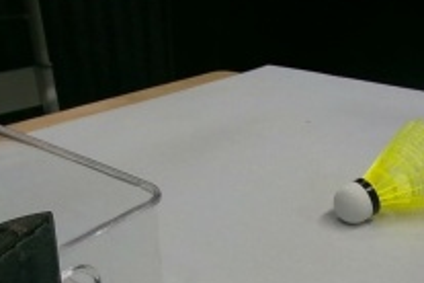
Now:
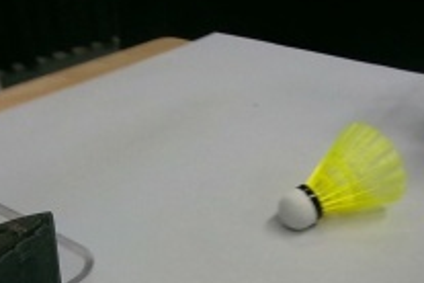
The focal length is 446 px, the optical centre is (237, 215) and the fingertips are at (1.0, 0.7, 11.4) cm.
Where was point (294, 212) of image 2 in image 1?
[350, 204]
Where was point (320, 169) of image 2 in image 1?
[377, 163]
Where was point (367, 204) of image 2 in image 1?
out of view
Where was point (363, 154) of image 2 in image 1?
[421, 149]
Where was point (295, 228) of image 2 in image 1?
[351, 222]
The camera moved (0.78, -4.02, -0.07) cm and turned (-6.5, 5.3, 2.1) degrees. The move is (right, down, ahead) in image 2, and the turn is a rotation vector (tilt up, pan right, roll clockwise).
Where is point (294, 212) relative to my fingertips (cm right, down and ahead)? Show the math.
Match in image 1: (350, 204)
Lens distortion: small
With the camera's turn undone = (350, 204) rotated by (6.5, -5.3, -2.1) degrees = (306, 150)
Shift in y = 150 - 212 = -62 px
Pixels from centre = 150 - 215 = -65 px
Depth = (focal length * move down - pixels from centre * move ahead) / shift = (446 * (-4.02) - (-65) * (-0.07)) / (-62) = (-1792.92 - 4.55) / (-62) = -1797.47 / (-62) = 29.0 cm
Right of the camera = (x - centre x) * depth / focal length = (294 - 237) * 29.0 / 446 = 3.7 cm
Down from the camera = (y - centre y) * depth / focal length = (212 - 215) * 29.0 / 446 = -0.2 cm
Offset = (right, down, depth) - fingertips = (3.7, -0.2, 29.0) - (1.0, 0.7, 11.4) = (2.7, -0.9, 17.6) cm
Would closing now pinch that exact spot? no
